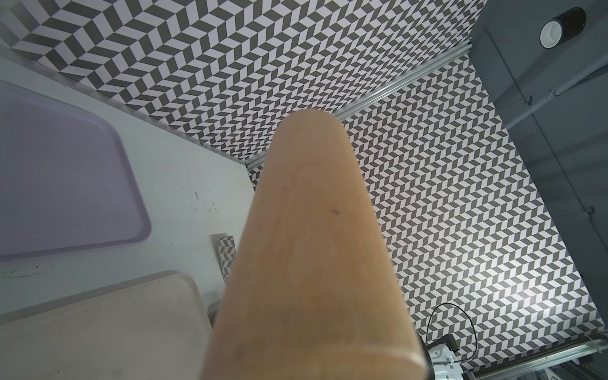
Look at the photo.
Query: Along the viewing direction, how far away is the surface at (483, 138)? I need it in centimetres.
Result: 79.4
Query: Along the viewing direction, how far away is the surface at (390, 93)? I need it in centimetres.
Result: 84.2
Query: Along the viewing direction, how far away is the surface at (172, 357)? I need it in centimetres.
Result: 36.6
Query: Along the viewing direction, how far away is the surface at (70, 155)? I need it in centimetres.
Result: 35.6
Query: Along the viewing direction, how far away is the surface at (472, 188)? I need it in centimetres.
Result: 79.4
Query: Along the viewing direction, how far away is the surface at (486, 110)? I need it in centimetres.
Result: 79.4
